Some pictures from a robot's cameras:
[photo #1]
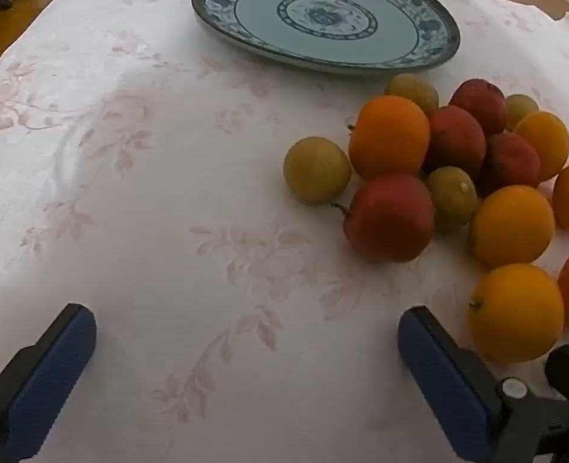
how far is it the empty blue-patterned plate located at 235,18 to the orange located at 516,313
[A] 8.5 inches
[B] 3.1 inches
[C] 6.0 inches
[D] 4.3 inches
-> A
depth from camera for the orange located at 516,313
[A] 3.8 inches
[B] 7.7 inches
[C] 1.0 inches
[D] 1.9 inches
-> A
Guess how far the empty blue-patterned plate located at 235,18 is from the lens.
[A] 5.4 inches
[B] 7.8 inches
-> B
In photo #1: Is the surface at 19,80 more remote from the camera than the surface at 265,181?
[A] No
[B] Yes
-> B
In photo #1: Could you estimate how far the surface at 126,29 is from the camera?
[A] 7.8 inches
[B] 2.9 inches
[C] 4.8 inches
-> A
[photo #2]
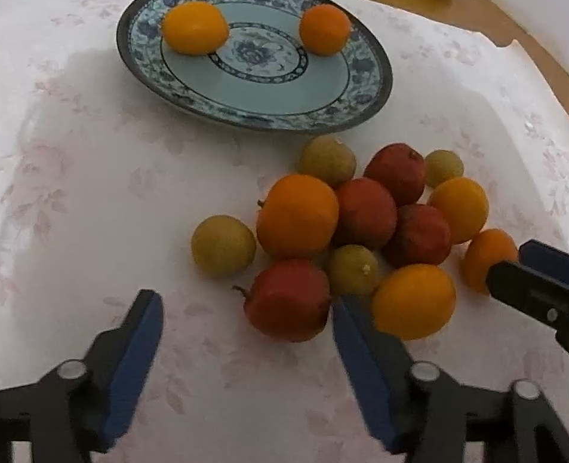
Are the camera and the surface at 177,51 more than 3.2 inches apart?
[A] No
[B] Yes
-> B
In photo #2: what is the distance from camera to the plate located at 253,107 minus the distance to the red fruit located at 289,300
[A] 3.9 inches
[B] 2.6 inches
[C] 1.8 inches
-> B
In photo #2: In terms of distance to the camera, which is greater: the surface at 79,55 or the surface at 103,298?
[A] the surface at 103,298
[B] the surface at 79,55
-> B
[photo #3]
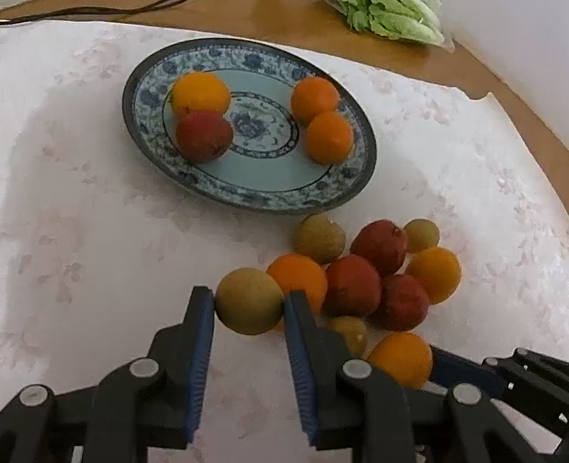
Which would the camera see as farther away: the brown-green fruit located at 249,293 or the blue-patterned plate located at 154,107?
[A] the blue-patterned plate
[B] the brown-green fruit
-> A
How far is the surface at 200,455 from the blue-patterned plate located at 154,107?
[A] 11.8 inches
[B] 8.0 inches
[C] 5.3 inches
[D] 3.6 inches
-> B
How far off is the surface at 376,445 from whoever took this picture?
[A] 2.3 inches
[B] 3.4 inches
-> A
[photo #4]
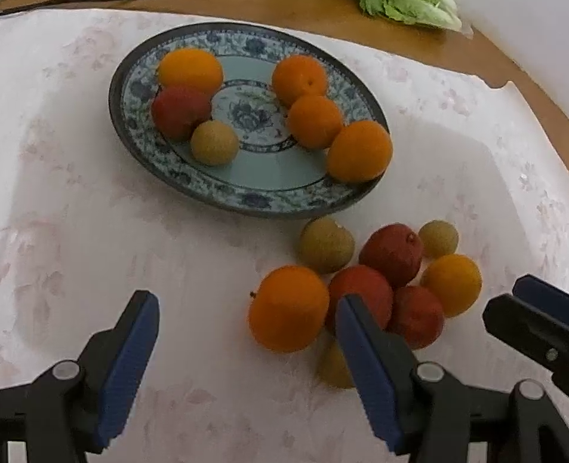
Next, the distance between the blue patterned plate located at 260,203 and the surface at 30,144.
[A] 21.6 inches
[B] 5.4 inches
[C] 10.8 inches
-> B
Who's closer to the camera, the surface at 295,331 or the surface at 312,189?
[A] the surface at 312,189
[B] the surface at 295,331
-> B
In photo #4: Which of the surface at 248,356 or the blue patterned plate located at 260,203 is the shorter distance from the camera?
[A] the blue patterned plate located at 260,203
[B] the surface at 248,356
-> B
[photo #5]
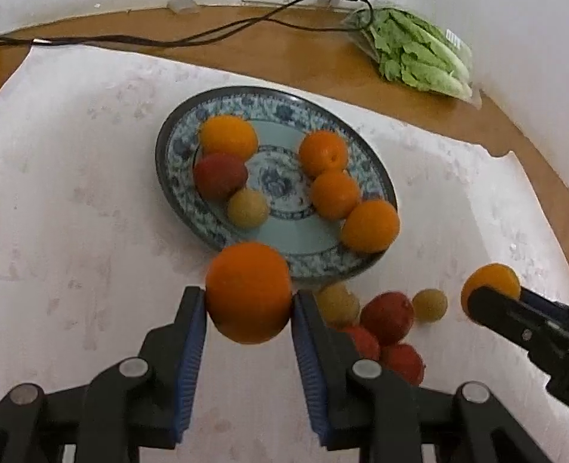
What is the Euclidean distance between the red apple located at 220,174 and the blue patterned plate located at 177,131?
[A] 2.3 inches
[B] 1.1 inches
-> A
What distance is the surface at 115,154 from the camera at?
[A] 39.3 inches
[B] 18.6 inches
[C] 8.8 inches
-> C
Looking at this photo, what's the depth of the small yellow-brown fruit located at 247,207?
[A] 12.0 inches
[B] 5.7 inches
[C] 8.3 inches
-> C
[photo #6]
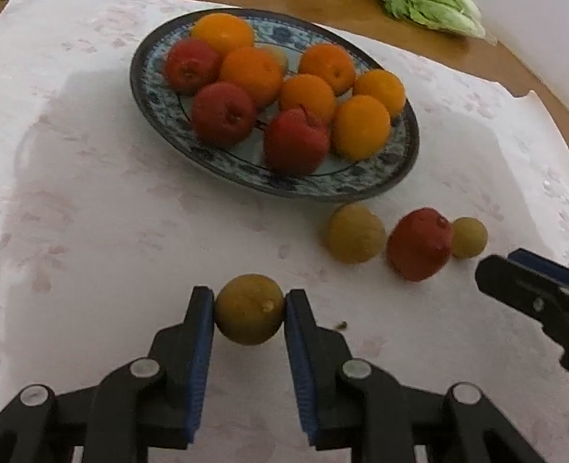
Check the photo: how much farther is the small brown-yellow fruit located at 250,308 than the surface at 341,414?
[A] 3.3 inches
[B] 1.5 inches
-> B
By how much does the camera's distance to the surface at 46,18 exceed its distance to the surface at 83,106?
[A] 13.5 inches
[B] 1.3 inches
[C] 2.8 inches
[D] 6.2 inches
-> B
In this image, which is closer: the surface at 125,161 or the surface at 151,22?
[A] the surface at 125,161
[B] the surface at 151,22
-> A
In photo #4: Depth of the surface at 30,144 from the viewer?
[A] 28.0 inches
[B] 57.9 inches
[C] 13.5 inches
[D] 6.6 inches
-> D
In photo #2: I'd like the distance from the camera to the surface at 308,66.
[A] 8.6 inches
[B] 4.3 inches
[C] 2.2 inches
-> A
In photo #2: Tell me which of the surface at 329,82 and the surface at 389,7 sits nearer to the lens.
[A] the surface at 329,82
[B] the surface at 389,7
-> A
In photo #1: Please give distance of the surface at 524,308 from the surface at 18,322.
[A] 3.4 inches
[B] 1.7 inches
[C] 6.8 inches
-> C
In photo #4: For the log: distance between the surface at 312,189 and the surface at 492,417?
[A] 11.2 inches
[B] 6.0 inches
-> B
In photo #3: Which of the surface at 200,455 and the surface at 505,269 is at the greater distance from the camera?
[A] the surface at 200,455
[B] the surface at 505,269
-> B
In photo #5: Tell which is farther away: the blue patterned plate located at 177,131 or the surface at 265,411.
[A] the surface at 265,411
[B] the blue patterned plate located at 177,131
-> B
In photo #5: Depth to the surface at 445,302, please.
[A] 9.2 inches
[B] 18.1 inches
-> A
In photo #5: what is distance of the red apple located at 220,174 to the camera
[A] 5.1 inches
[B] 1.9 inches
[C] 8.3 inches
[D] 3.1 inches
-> C
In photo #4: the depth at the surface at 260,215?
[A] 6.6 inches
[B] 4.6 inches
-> A
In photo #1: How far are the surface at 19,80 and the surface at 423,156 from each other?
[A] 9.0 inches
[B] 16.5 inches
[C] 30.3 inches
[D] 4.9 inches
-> A
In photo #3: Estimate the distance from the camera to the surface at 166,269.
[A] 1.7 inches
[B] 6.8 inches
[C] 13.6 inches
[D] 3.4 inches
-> B
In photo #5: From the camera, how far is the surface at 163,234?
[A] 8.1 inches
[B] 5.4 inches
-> A
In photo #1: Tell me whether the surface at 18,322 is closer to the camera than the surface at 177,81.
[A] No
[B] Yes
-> B
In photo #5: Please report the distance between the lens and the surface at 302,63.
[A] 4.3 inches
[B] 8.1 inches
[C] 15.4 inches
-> C
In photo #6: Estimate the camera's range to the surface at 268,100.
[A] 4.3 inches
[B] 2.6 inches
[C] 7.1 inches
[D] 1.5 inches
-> C
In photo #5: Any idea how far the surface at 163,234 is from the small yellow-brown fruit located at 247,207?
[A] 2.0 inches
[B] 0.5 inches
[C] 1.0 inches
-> A
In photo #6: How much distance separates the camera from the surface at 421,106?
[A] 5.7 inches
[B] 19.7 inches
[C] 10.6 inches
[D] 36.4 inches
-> C
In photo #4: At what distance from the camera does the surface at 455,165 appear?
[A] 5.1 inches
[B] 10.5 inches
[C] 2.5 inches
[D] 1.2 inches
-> B
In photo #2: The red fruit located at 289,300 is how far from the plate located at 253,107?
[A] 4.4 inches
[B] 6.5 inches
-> A
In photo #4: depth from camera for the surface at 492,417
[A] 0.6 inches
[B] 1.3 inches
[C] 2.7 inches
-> C
